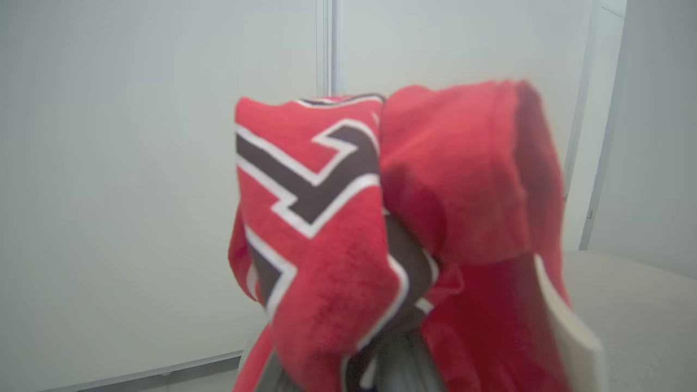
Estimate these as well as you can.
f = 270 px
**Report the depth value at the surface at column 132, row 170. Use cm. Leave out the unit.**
57.2

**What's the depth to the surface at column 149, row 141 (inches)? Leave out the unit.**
22.6

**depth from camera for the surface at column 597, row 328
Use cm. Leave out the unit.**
37.7

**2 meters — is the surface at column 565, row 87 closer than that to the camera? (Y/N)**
Y

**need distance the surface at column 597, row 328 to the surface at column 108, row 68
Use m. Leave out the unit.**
0.962

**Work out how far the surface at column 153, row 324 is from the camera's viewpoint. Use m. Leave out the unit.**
0.655

